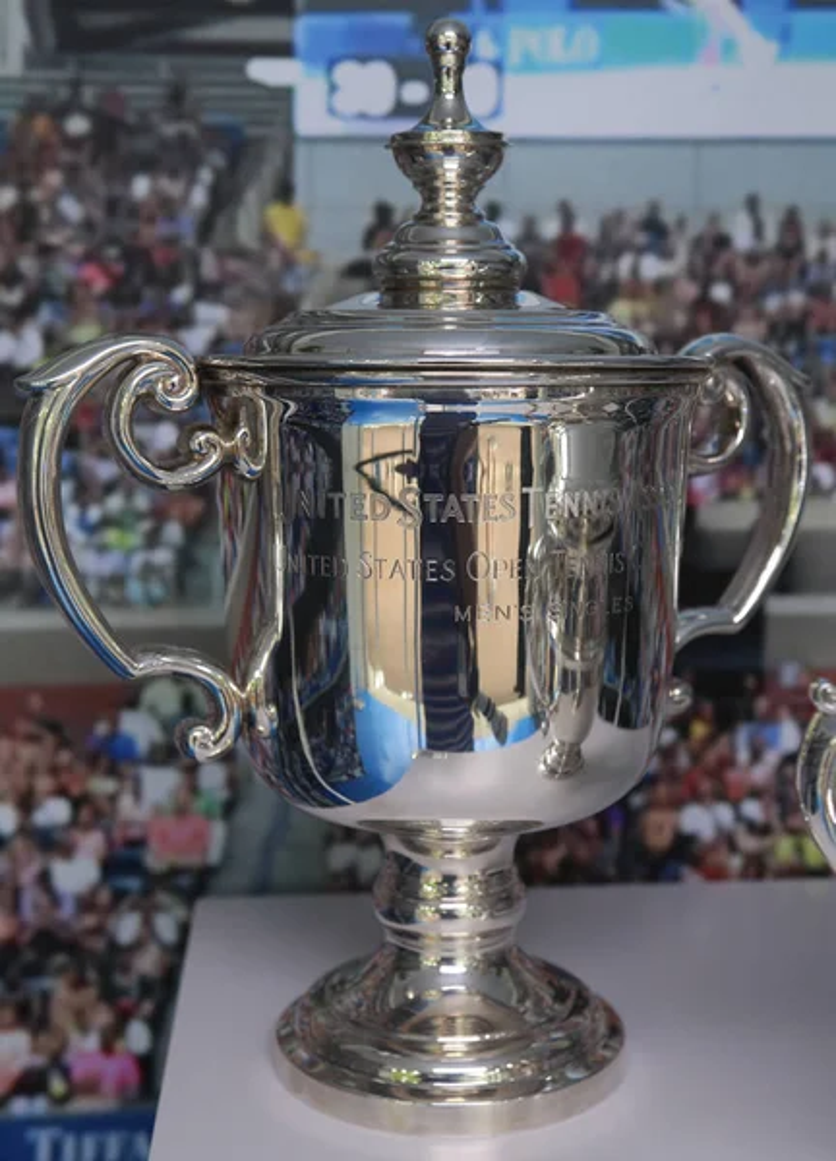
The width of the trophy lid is 19 centimetres.
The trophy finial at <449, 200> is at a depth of 109 centimetres.
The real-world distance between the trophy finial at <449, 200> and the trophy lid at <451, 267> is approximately 4 centimetres.
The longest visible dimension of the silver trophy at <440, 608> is 47 centimetres.
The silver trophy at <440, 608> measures 30 centimetres across.
